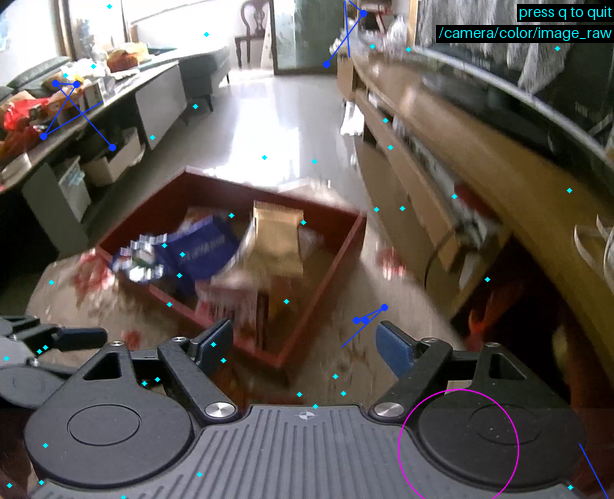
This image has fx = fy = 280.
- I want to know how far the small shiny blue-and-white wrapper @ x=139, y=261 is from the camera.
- Approx. 26.3 cm
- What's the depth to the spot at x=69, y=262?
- Approx. 34.7 cm
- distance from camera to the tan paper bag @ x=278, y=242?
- Approx. 24.4 cm
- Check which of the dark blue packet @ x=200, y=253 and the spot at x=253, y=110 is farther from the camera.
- The spot at x=253, y=110
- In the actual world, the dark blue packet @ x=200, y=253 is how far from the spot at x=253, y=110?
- Approx. 146.7 cm
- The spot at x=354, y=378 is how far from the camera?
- Approx. 24.4 cm
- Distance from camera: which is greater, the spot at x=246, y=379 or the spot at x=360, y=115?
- The spot at x=360, y=115
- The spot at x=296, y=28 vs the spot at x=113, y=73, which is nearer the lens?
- The spot at x=113, y=73
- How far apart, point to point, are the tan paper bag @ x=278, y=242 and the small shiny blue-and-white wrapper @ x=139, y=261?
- Approx. 15.3 cm
